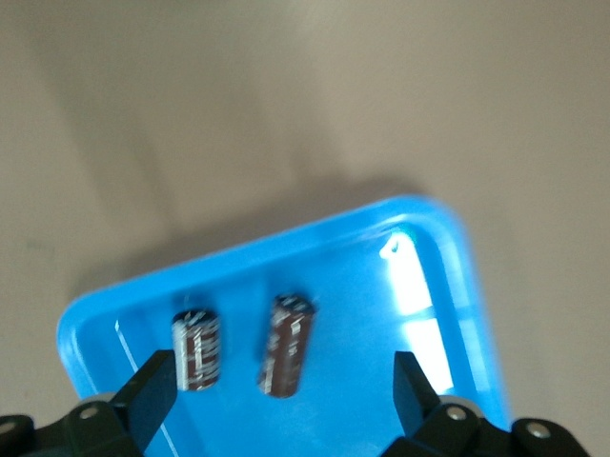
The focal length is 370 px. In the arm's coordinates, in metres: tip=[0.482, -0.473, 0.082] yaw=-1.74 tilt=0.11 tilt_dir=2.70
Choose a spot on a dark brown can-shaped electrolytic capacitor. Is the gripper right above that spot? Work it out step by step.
Dark brown can-shaped electrolytic capacitor: at (293, 313)
Where the gripper would land: (293, 319)
Offset right in the image: about -0.001 m
Offset up in the image: about 0.004 m
Image right, in the arm's axes = (cos(yaw), sin(yaw)) = (cos(-1.74), sin(-1.74)) = (-0.168, -0.986)
Image up, in the arm's axes = (-sin(yaw), cos(yaw)) = (0.986, -0.168)
Move = offset right * image right + offset up * image up = -0.001 * (-0.168, -0.986) + 0.004 * (0.986, -0.168) = (0.004, 0.000) m
New position = tip + move = (0.482, -0.473) + (0.004, 0.000) = (0.486, -0.473) m
Distance to move = sqrt(0.004^2 + 0.000^2) = 0.004 m
Lined up (within 0.02 m)? 0.004 < 0.02, so yes
